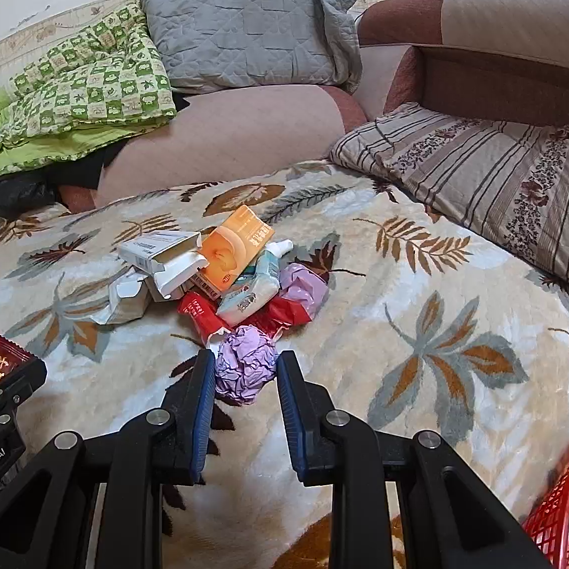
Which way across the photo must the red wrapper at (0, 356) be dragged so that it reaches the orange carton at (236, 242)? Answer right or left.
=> Right.
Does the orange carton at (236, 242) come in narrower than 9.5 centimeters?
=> Yep.
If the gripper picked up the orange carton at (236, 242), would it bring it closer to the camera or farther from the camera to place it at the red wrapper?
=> Closer.
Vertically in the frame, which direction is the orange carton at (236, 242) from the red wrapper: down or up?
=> Up.
